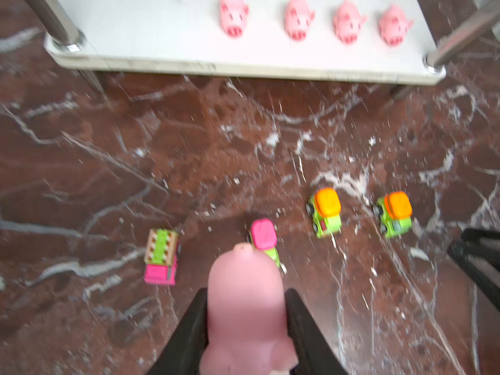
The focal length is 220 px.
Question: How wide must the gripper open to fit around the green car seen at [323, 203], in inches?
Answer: I'd estimate 1.4 in.

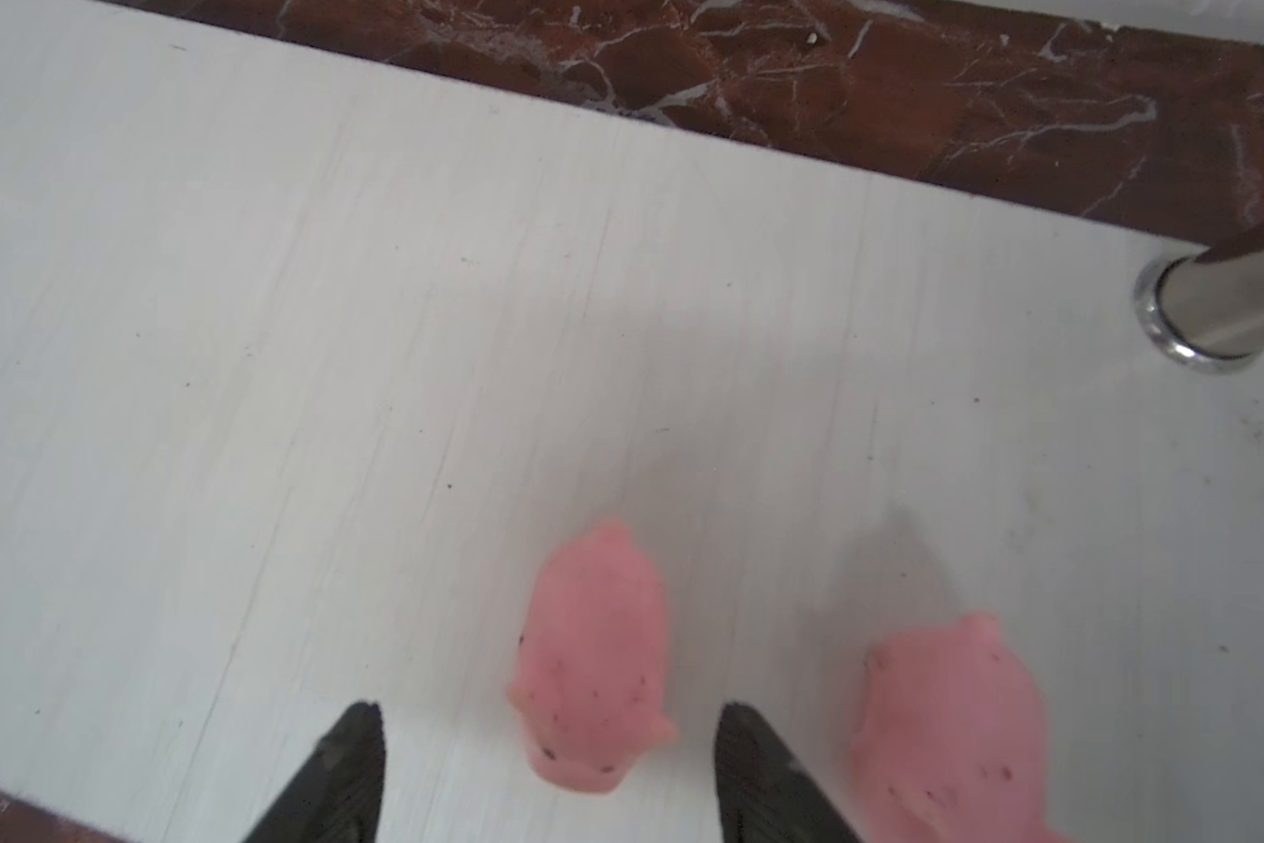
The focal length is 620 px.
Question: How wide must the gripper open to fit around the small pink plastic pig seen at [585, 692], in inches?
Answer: I'd estimate 1.2 in.

